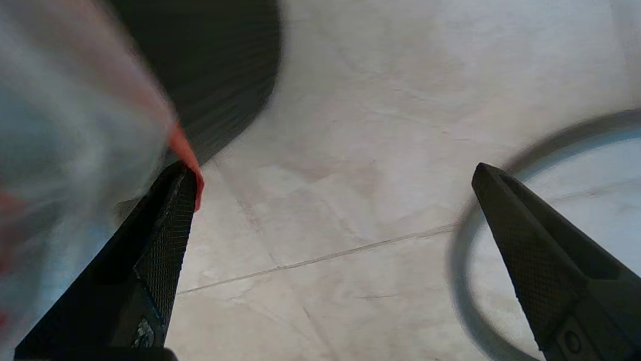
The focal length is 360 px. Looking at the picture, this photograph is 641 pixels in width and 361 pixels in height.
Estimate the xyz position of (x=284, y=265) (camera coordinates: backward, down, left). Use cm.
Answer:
(-36.1, 8.6, 3.8)

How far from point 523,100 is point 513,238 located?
182 millimetres

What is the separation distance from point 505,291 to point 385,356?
147 millimetres

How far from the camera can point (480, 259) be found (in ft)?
0.981

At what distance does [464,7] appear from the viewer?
230 millimetres

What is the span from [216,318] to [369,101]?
319mm

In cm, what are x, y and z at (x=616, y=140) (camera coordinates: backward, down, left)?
(-23.6, -2.6, -19.3)

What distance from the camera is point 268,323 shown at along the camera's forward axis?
404mm

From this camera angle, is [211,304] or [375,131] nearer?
[375,131]

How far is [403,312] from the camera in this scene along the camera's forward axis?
34.5 cm

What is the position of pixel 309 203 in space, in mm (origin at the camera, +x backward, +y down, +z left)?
(-323, 21, 11)

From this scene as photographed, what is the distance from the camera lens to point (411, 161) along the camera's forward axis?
0.922 ft

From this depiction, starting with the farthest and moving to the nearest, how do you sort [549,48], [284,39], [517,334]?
1. [517,334]
2. [284,39]
3. [549,48]

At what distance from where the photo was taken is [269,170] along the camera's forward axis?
0.319m

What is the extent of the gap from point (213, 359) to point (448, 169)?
392mm

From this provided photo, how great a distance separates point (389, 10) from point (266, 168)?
0.527 feet

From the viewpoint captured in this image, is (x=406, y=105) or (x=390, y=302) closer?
(x=406, y=105)

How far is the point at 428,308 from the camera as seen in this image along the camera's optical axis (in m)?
0.335

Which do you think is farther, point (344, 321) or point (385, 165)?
point (344, 321)

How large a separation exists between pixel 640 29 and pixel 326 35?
0.620 feet

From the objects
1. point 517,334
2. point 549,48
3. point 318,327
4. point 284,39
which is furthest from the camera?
point 318,327

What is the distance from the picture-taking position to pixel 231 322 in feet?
1.379

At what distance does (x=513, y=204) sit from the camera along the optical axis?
9.6cm
